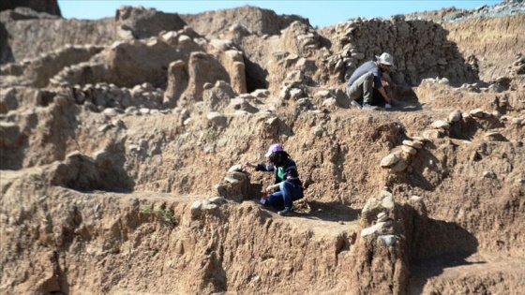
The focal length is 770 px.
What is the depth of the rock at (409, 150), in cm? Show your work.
Endpoints: (401, 147), (416, 152)
Physical size ≈ 18.7 cm
Apparent size = √((416 − 401)² + (152 − 147)²) = 16 px
Distance from the camera = focal length × physical size / apparent size = 770 × 18.7 / 16 = 899.9 cm
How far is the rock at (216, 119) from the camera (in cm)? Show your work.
Endpoints: (206, 114), (226, 122)
Physical size ≈ 28.0 cm
Apparent size = √((226 − 206)² + (122 − 114)²) = 22 px
Distance from the camera = focal length × physical size / apparent size = 770 × 28.0 / 22 = 980.0 cm
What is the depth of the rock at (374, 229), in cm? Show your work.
Endpoints: (360, 234), (391, 222)
Physical size ≈ 32.9 cm
Apparent size = √((391 − 360)² + (234 − 222)²) = 33 px
Distance from the camera = focal length × physical size / apparent size = 770 × 32.9 / 33 = 767.7 cm
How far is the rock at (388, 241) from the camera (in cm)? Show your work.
Endpoints: (378, 239), (398, 238)
Physical size ≈ 19.4 cm
Apparent size = √((398 − 378)² + (239 − 238)²) = 20 px
Distance from the camera = focal length × physical size / apparent size = 770 × 19.4 / 20 = 746.9 cm
